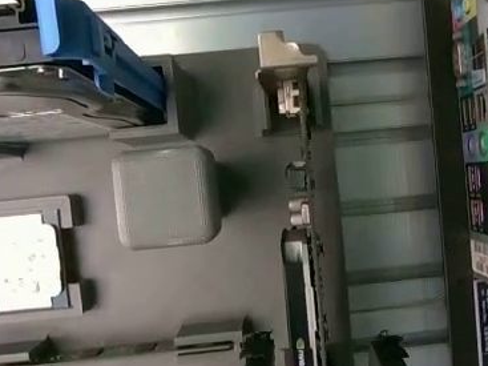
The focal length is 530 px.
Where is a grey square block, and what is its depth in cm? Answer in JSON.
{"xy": [166, 186], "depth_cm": 15.0}
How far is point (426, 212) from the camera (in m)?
0.296
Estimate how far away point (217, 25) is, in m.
0.290
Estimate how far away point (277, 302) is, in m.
0.294
